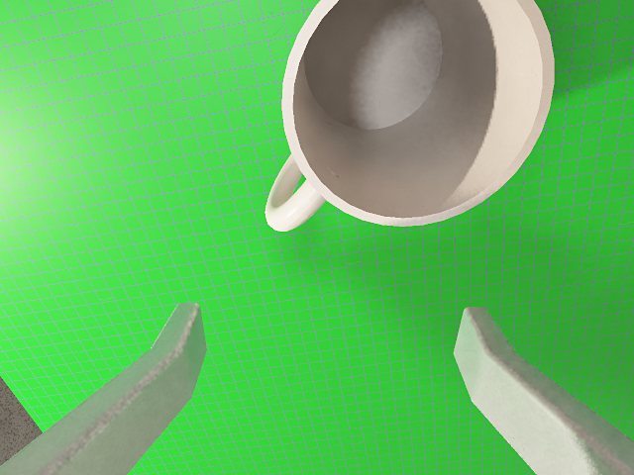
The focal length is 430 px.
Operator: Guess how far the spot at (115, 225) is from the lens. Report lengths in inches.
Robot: 10.1
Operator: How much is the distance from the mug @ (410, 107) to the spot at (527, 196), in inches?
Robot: 3.6
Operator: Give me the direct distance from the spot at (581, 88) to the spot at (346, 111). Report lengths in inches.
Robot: 4.8
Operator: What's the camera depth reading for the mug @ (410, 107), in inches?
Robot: 8.6
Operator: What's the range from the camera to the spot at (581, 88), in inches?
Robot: 8.6
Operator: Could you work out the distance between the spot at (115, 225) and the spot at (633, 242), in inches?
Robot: 12.5
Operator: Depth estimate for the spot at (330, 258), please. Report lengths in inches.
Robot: 10.5
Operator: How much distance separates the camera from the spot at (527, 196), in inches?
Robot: 9.7
